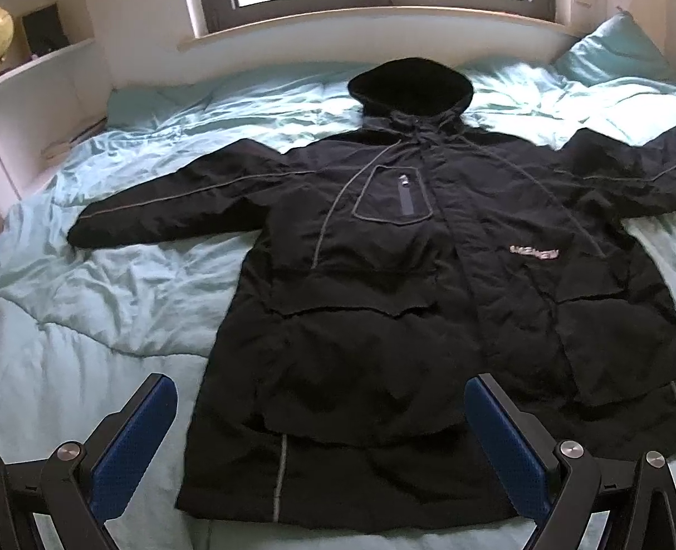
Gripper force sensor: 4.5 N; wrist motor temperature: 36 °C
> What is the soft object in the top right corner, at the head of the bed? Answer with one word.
Pillow
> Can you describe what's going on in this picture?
A dark garment is spread out on a bed with pale turquoise bedding, seen from above a gripper with two blue-padded fingers.
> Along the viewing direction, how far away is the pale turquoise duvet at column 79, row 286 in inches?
15.8 inches
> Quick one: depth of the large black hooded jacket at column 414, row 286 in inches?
14.1 inches
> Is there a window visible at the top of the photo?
Yes, part of one.
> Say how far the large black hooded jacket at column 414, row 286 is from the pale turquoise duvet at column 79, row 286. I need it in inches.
18.2 inches
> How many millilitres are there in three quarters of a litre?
750 millilitres
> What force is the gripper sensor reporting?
The gripper force sensor is reporting 4.5 N.
